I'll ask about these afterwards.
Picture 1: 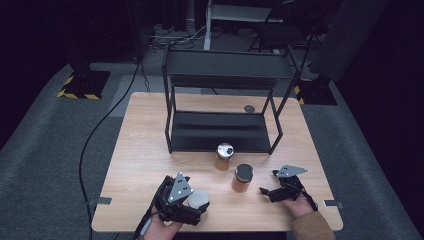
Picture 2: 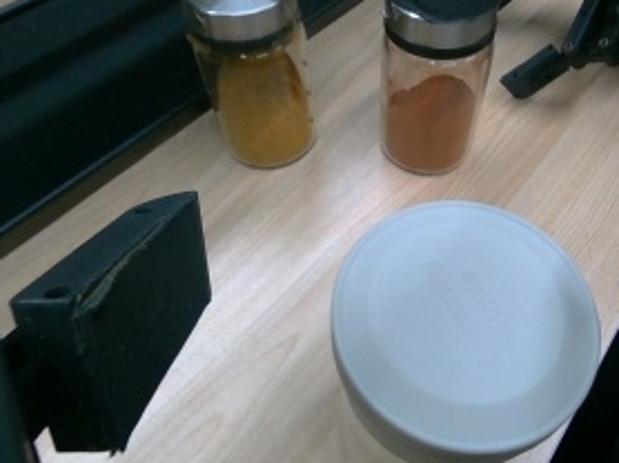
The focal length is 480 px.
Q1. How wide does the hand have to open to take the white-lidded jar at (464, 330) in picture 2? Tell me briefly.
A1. Somewhere near 4.9 centimetres.

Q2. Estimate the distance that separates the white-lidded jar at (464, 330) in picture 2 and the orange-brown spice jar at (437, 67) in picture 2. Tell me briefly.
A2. 14.9 centimetres

